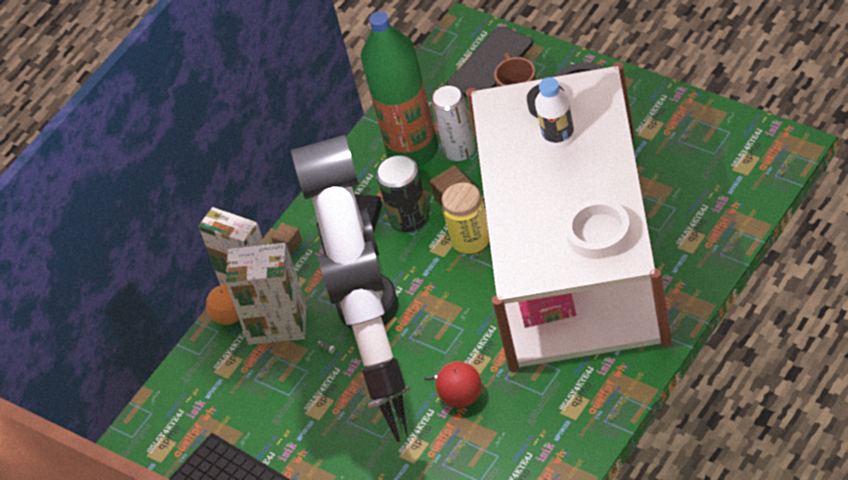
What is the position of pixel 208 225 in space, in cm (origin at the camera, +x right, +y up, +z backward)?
(-33.7, 2.3, -402.2)

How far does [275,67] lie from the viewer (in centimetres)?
464.2

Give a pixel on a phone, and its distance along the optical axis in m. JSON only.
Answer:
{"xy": [489, 59], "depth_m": 4.370}

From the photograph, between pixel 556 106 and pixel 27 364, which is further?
pixel 27 364

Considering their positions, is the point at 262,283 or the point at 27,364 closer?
the point at 262,283

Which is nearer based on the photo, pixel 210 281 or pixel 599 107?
pixel 599 107

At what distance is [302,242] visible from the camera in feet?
13.749

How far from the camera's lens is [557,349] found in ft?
12.954

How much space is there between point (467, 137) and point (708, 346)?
0.917 metres

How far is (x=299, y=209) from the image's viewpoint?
423.7 cm

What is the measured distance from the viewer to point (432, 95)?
4.170m

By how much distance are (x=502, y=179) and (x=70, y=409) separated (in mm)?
963

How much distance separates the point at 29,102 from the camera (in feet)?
18.481

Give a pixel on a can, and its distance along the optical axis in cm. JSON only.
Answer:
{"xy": [402, 194], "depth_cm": 408.8}

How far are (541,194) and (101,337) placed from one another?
938mm

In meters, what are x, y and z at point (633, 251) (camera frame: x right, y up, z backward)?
(0.313, -0.017, -3.841)

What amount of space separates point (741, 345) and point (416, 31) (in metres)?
1.128

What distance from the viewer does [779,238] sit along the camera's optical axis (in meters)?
5.041

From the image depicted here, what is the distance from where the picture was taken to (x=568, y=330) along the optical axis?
13.019ft
